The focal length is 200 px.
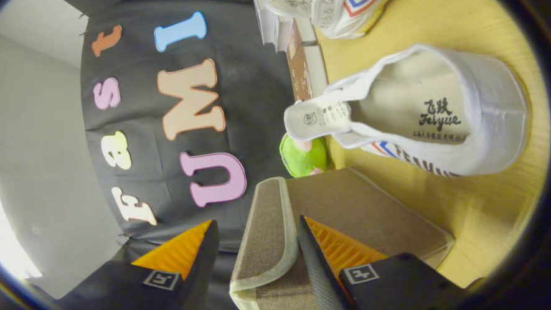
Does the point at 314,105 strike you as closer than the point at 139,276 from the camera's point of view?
No

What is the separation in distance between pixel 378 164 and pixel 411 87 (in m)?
0.140

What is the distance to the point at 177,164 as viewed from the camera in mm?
1004

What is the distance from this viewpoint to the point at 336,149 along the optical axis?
447mm

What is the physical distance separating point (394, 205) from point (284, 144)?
1.169 ft

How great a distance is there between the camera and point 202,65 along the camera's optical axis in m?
0.848

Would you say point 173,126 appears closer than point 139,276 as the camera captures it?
No

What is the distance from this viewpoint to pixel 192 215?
3.650 feet

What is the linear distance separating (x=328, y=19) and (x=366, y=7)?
0.052 meters

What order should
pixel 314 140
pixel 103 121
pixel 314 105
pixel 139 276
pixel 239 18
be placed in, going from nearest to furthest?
1. pixel 139 276
2. pixel 314 105
3. pixel 314 140
4. pixel 239 18
5. pixel 103 121

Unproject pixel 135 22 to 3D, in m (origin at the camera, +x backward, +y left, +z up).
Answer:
(-0.718, 0.799, 0.884)

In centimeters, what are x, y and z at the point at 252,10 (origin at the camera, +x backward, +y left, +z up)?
(-74.7, 9.2, 79.7)

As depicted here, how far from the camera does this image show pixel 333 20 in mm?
167

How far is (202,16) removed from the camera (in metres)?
0.749

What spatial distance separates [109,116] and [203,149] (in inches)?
26.44

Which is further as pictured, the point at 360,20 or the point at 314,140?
the point at 314,140

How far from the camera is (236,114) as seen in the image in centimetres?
93.1

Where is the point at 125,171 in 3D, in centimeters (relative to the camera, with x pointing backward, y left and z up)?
(-102.1, 92.6, -13.5)

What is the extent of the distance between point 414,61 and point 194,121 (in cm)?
96.5

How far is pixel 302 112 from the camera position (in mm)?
238

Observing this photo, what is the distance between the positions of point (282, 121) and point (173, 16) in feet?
2.921

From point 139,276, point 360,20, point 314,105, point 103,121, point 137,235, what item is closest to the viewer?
point 139,276

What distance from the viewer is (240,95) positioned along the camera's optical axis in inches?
35.54
